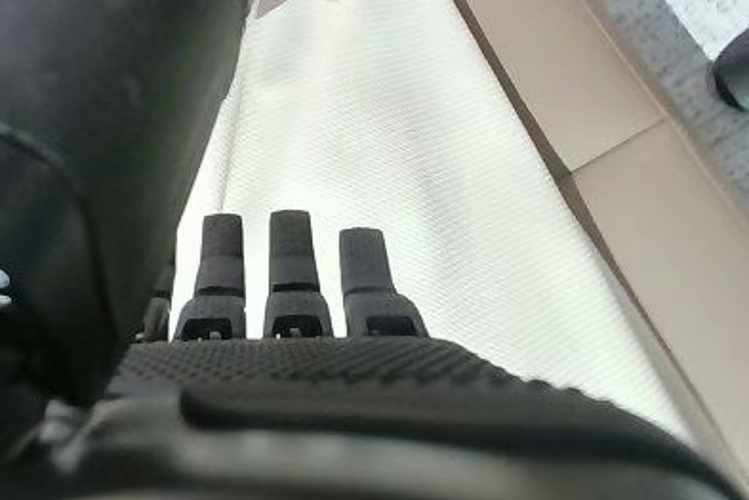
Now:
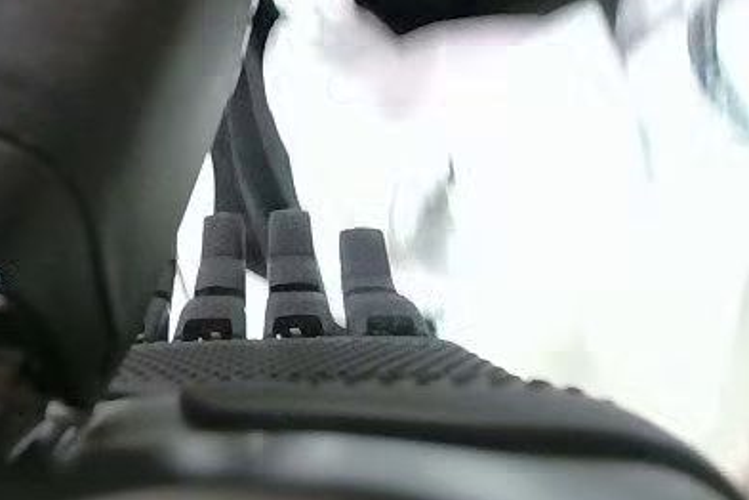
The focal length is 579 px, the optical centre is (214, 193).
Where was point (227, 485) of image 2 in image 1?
on the gripper
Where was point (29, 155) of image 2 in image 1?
on the gripper
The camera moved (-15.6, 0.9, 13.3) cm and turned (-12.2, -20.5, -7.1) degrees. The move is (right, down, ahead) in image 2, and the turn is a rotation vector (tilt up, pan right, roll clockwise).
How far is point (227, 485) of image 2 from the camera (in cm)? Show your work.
Same point in image 1: it moves with the camera, so can't triangulate
Estimated depth ~ 5.2 cm
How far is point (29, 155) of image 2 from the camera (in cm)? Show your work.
Same point in image 1: it moves with the camera, so can't triangulate
Estimated depth ~ 5.4 cm
